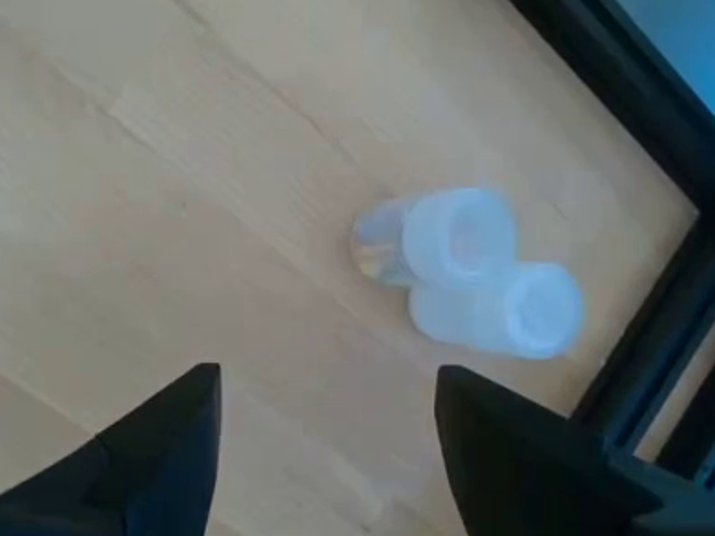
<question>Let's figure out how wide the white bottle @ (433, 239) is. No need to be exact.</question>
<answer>3 cm</answer>
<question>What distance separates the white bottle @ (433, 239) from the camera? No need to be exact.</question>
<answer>19 cm</answer>
